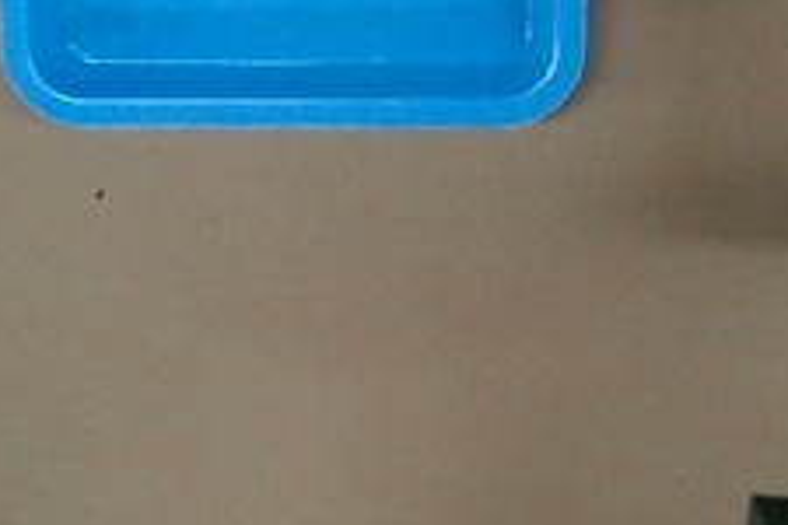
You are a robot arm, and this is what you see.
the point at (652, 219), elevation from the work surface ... 0.0 cm
